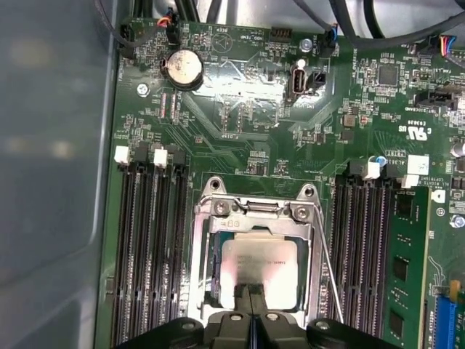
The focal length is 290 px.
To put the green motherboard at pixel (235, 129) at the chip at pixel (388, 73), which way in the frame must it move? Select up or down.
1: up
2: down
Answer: 1
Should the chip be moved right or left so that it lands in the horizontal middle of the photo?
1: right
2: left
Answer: 2
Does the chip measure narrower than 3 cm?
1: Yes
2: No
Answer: 1
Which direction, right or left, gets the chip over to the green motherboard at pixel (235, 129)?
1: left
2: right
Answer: 1
